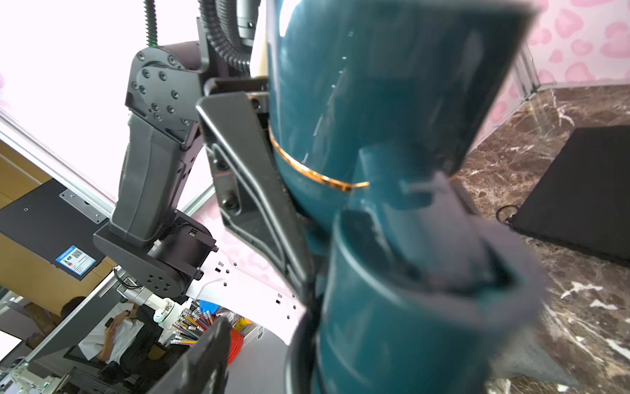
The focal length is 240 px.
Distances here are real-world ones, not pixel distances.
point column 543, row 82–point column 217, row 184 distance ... 91 cm
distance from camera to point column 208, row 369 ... 8 cm
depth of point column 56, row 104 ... 52 cm
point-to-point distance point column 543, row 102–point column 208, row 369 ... 83 cm
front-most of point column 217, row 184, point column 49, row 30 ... Point column 217, row 184
